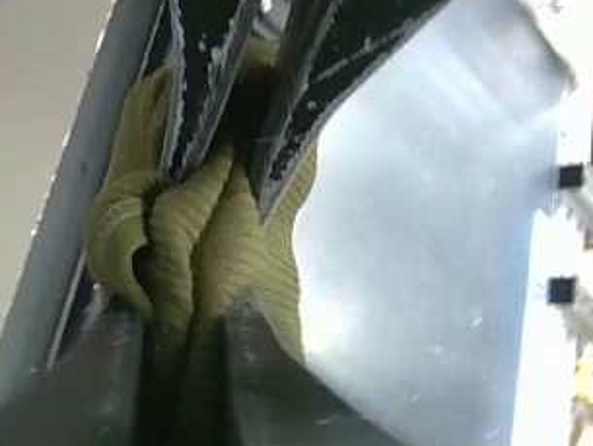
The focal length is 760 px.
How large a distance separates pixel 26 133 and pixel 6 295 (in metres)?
0.074

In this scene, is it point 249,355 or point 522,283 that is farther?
point 522,283

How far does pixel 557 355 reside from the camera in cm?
78.8

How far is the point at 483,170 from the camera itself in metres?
0.693

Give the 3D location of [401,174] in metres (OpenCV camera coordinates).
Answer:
(0.076, -0.036, 0.585)

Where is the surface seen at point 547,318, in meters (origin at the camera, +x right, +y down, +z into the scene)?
(0.239, 0.092, 0.777)

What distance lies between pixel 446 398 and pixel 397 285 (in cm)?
10.8

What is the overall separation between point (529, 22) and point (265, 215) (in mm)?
739

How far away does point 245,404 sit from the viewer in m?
0.090

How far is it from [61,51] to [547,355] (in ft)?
1.913

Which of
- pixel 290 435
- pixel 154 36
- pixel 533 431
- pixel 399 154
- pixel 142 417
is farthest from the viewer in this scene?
pixel 533 431

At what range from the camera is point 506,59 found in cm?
75.4

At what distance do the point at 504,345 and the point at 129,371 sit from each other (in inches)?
25.10

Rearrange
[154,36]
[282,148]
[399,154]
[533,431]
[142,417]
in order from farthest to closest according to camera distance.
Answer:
[533,431], [399,154], [154,36], [282,148], [142,417]

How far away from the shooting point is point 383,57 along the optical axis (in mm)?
106

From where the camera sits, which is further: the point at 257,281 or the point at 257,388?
the point at 257,281

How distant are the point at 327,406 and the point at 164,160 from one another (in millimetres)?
57

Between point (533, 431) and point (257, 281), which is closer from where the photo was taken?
point (257, 281)

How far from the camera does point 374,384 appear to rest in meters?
0.532

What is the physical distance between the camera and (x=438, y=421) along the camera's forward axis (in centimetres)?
59.7

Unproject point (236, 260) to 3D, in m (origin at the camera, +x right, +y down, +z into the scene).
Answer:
(-0.010, 0.006, 0.128)

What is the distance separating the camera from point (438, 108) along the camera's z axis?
0.641 meters

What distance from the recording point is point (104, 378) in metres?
0.096
